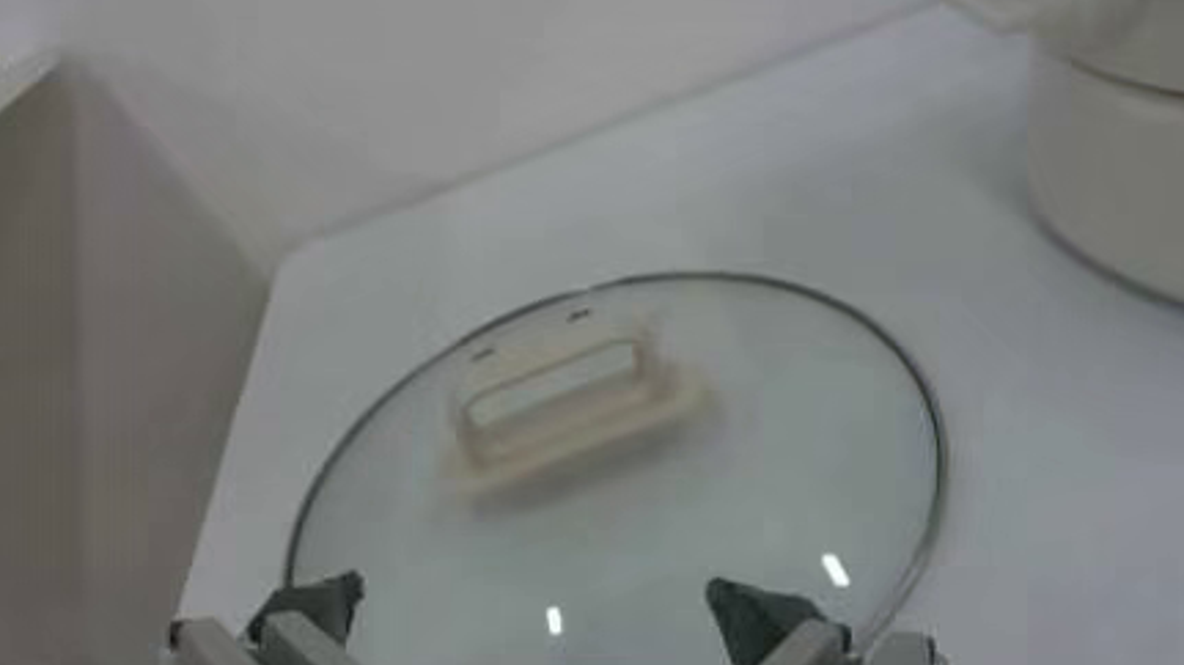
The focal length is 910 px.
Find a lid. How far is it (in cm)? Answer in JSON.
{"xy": [668, 435], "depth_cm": 39.0}
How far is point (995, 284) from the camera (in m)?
0.393
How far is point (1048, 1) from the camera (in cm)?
29.6
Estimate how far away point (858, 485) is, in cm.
33.5
